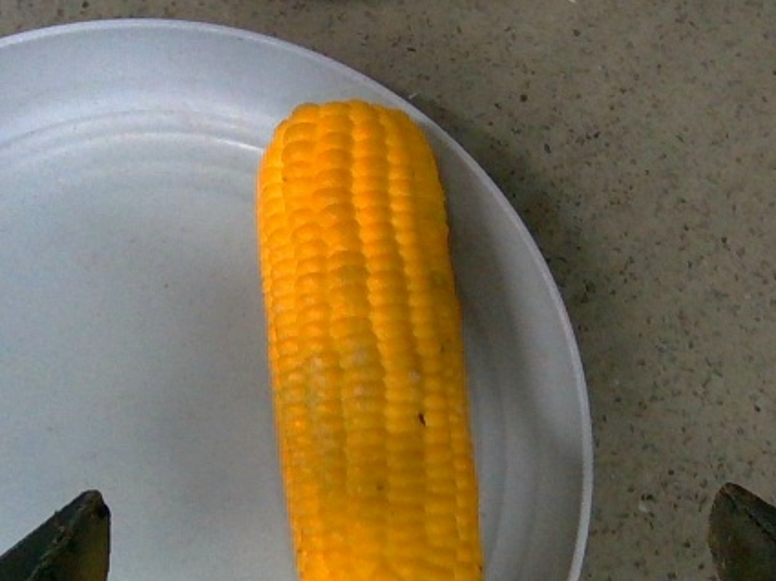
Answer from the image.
In the wrist view, how should the gripper be shifted to sit in line with the corn at column 353, row 227? (in centimetres)
=> Pointing the fingers straight at the corn at column 353, row 227 calls for a shift of 0.7 cm left and 0.6 cm up.
In the approach direction, what's the distance between the fingertips and the corn at column 353, row 227? (in centimetres)
=> The axial distance from the jaws to the corn at column 353, row 227 is 9.1 cm.
